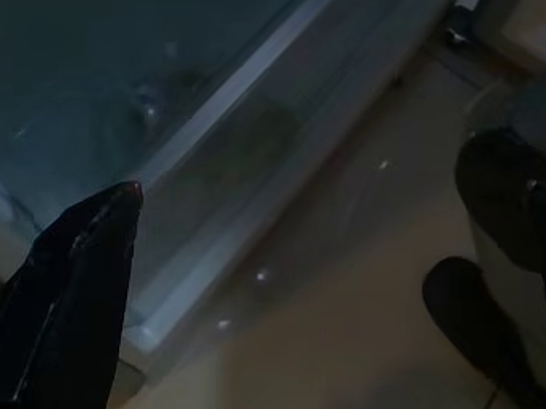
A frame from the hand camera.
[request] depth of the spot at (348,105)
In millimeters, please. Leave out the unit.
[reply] 606
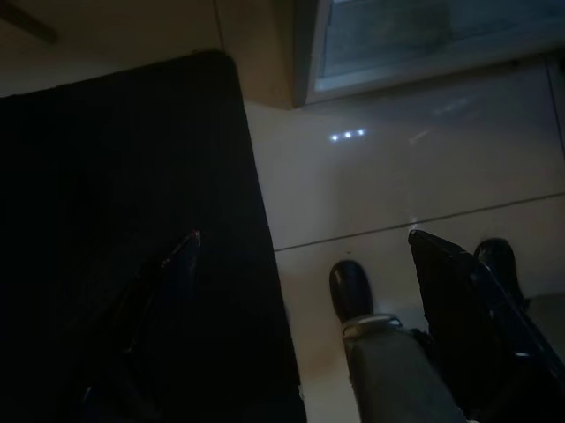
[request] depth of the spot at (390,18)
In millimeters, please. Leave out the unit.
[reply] 417
